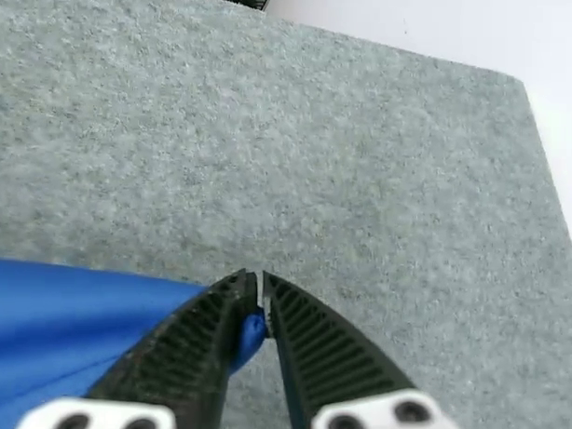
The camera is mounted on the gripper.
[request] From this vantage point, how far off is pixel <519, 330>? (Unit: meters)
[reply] Approximately 0.287 meters.
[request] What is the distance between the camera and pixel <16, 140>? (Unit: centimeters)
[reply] Approximately 20.4 centimeters.
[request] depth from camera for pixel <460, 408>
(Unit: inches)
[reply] Approximately 10.0 inches.
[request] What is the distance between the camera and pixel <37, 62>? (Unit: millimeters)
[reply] Approximately 218 millimeters.
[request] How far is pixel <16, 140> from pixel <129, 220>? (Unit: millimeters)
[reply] Approximately 66 millimeters.
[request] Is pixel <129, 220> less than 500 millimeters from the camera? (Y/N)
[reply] Y.
